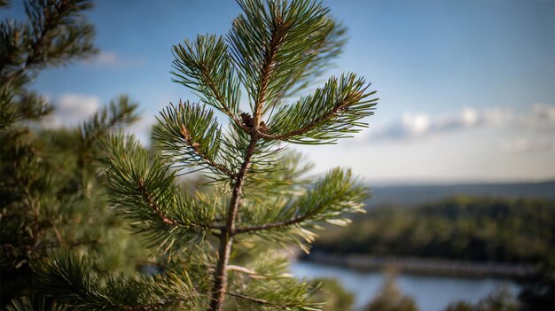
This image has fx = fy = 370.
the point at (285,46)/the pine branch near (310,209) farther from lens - The pine branch near (310,209)
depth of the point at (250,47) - 0.466 metres
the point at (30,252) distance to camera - 0.630 metres
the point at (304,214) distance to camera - 0.577 metres
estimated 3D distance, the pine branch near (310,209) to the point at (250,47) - 0.259 metres
